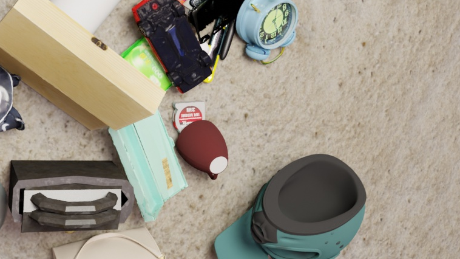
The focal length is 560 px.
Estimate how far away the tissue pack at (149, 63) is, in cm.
102.7
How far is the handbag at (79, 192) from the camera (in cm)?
90.8
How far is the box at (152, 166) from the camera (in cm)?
101.0
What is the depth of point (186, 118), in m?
1.046
